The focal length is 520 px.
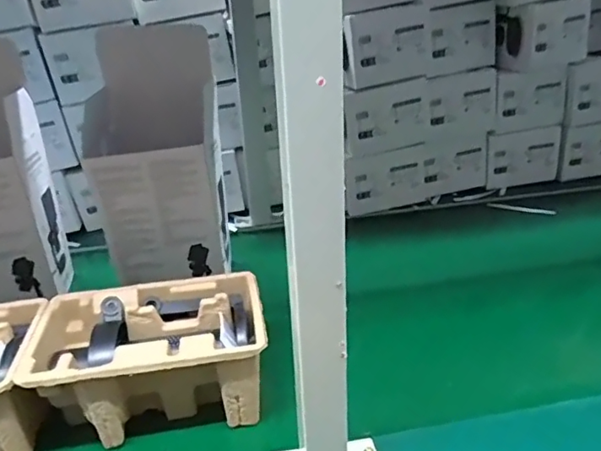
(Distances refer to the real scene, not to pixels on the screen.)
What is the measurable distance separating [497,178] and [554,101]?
0.585 feet

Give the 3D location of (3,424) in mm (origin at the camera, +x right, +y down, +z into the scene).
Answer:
(-278, 186, 486)

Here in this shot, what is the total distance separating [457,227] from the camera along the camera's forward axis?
1.016m

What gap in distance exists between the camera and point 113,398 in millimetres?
496

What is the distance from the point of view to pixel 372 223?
1.011m

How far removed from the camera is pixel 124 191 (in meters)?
0.668

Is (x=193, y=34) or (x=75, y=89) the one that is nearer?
(x=193, y=34)

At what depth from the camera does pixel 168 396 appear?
1.772ft

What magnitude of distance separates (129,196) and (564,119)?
840 millimetres

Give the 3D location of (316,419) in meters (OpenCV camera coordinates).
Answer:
(0.013, 0.164, 0.440)

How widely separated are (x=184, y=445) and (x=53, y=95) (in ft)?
2.076

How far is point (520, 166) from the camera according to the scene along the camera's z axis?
1.045 m

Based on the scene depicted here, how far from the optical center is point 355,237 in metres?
1.012

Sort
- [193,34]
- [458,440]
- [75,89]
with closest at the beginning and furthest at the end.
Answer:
1. [458,440]
2. [193,34]
3. [75,89]

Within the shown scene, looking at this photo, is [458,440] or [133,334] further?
[133,334]

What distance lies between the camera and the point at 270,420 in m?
0.549

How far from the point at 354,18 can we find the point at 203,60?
0.279 m

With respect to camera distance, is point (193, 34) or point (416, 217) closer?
point (193, 34)

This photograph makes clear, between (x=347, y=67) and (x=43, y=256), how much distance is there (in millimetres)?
553

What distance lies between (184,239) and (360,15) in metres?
0.464

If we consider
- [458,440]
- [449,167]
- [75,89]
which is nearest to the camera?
[458,440]

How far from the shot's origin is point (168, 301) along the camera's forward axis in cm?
59.4

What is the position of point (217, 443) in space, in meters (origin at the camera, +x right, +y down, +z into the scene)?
(-0.085, 0.223, 0.532)
